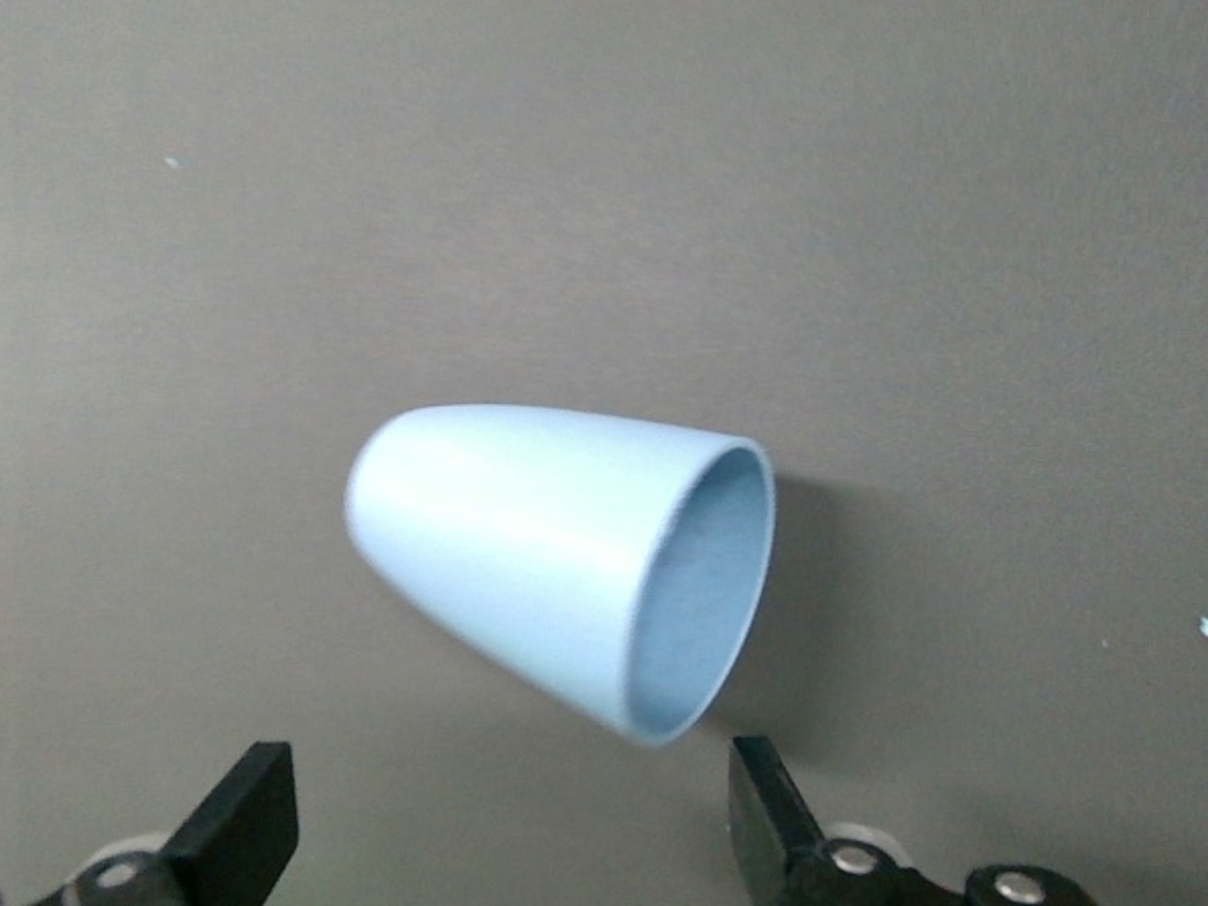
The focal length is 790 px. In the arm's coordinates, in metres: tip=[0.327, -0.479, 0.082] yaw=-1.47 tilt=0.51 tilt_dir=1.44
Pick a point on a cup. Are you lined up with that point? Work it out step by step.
Cup: pixel (539, 581)
Spot straight below the gripper: (662, 707)
Offset right in the image ≈ -0.001 m
Offset up in the image ≈ 0.043 m
Image right, in the arm's axes = (cos(yaw), sin(yaw)) = (cos(-1.47), sin(-1.47)) = (0.101, -0.995)
Image up, in the arm's axes = (-sin(yaw), cos(yaw)) = (0.995, 0.101)
Move = offset right × image right + offset up × image up = -0.001 × (0.101, -0.995) + 0.043 × (0.995, 0.101) = (0.043, 0.005) m
Target = tip + move = (0.327, -0.479) + (0.043, 0.005) = (0.370, -0.474) m
Length of the move = √(0.043² + 0.005²) = 0.043 m
Lined up (within 0.02 m)? 0.043 ≥ 0.02, so no
